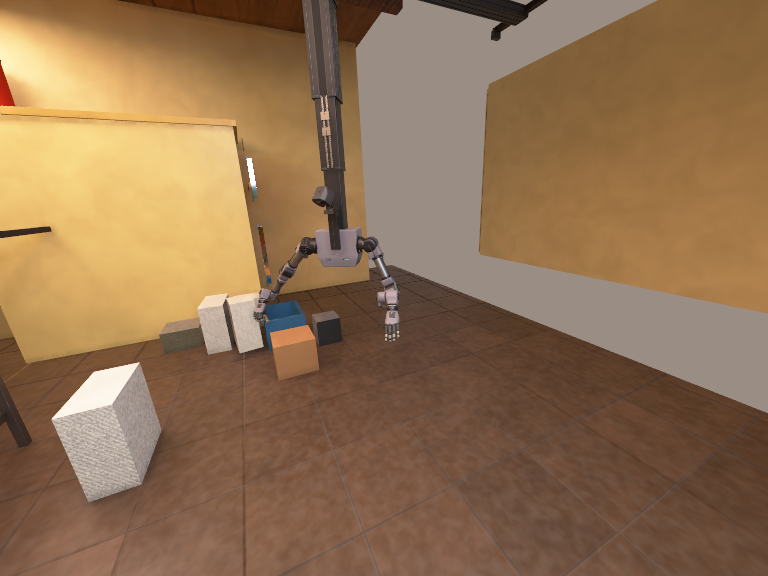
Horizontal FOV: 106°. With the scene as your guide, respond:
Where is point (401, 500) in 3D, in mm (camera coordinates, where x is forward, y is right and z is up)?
(1168, 70, -850)

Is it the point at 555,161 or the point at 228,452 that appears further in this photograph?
the point at 555,161

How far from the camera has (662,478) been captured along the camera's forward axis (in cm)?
120.8

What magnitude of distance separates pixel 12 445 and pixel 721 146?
573.9 centimetres

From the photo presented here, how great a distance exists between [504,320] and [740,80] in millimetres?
2980

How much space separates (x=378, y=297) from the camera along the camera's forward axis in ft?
5.587

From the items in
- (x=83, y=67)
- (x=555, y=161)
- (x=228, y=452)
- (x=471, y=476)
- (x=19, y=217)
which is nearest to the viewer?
(x=471, y=476)

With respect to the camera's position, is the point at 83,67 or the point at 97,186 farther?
the point at 83,67

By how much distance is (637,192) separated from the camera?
3.421 metres

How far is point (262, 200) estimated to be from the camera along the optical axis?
11.673 feet

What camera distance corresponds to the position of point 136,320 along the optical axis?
2628mm

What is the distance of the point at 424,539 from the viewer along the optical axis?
40.58 inches

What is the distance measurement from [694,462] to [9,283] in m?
4.393

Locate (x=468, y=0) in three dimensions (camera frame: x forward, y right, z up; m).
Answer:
(1.948, 0.564, 1.918)

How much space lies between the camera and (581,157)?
3913 mm

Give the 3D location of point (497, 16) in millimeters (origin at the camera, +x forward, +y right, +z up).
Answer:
(2137, 831, 1987)

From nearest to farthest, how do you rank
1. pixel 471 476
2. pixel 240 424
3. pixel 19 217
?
pixel 471 476
pixel 240 424
pixel 19 217

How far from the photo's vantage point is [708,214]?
2.926 metres

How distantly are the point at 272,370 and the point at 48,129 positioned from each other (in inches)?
94.11

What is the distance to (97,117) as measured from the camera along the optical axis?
219.8cm

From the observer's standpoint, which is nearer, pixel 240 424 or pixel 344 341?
pixel 240 424

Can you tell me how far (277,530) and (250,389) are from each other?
3.259ft

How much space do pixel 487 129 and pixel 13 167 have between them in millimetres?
5872
